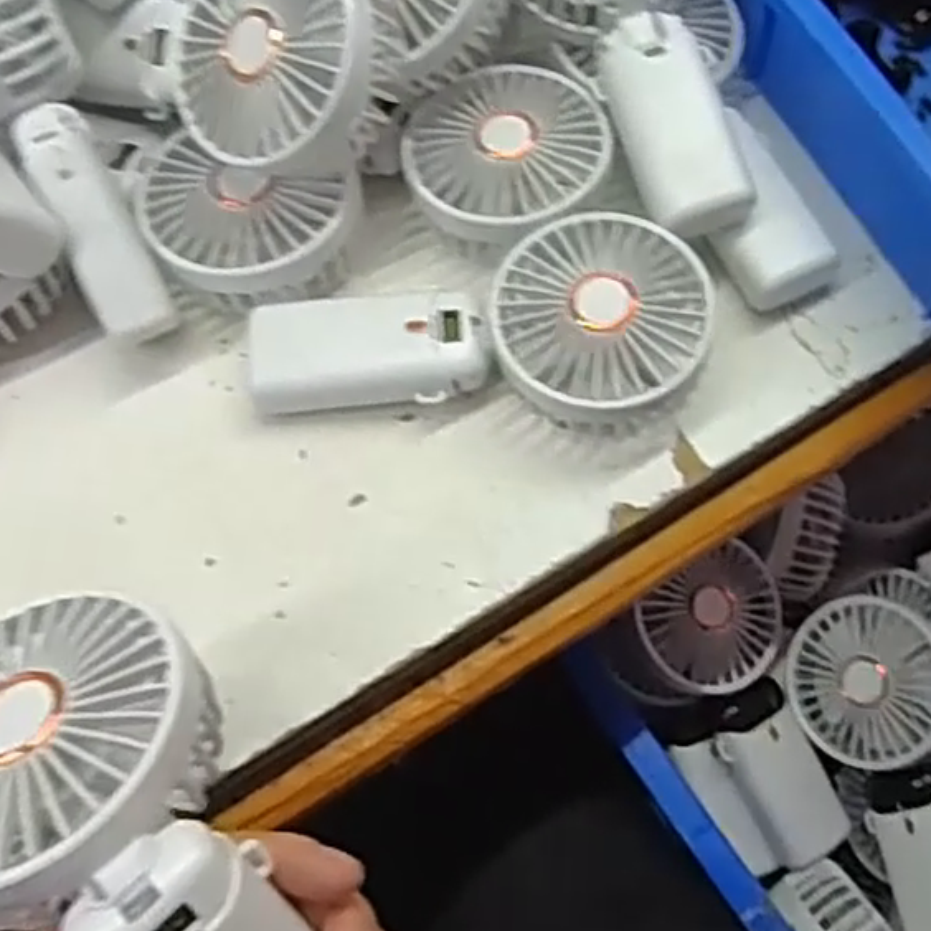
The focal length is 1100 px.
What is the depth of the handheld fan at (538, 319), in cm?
43.7
